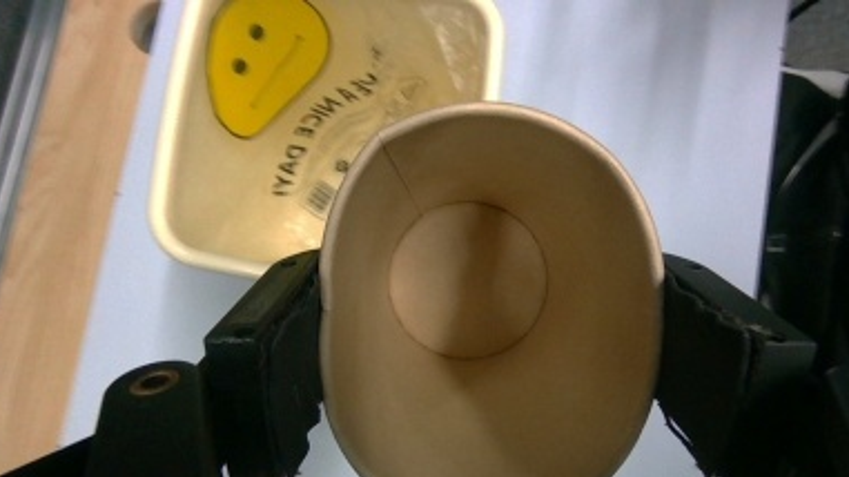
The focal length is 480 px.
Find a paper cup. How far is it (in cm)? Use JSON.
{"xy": [484, 324], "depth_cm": 16.1}
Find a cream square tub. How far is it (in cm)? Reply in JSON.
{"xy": [304, 134], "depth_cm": 32.6}
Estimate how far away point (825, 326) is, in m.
0.359
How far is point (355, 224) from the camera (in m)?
0.097
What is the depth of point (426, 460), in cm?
10.1
